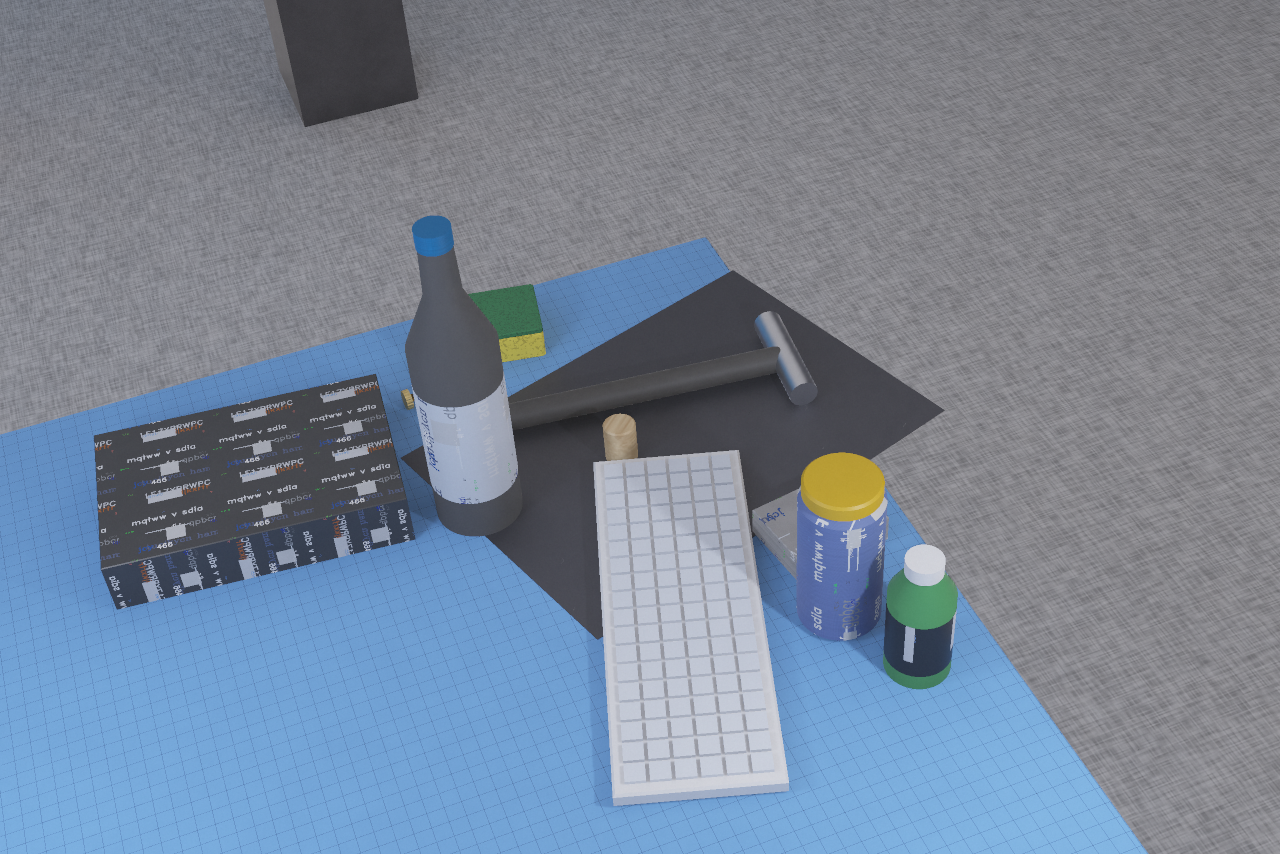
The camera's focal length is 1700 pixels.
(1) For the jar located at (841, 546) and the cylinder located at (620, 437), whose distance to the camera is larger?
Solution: the cylinder
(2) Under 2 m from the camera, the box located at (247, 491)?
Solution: yes
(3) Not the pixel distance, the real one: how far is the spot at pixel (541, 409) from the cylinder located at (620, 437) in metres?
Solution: about 0.1 m
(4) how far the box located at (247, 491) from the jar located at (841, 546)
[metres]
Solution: about 0.5 m
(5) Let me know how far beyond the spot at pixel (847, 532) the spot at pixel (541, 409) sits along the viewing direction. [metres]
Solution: about 0.3 m
